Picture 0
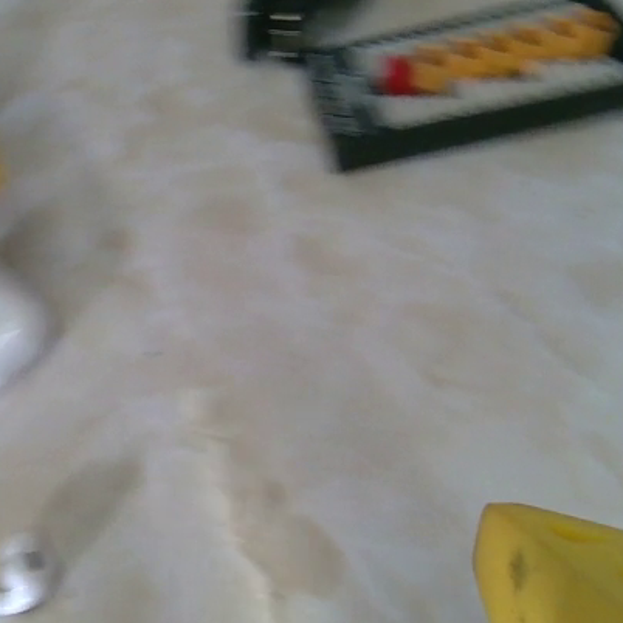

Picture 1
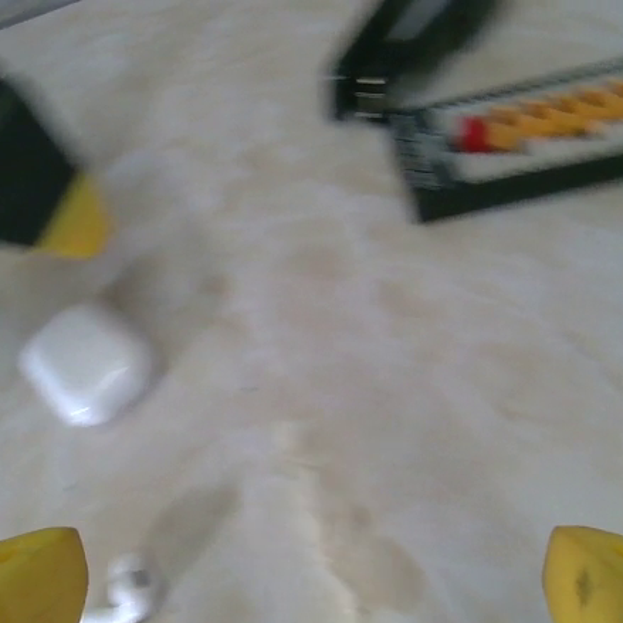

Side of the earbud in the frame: left.
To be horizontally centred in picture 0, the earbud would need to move right.
